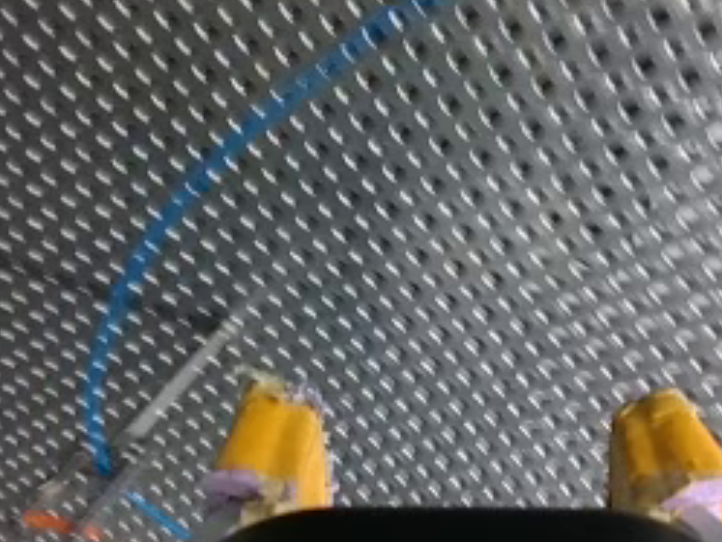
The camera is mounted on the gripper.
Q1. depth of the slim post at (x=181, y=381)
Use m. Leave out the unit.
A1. 0.452

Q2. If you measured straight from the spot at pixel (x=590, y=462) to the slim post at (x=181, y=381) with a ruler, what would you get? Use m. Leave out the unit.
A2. 0.220

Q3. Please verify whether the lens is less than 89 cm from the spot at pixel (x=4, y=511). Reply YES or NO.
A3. YES

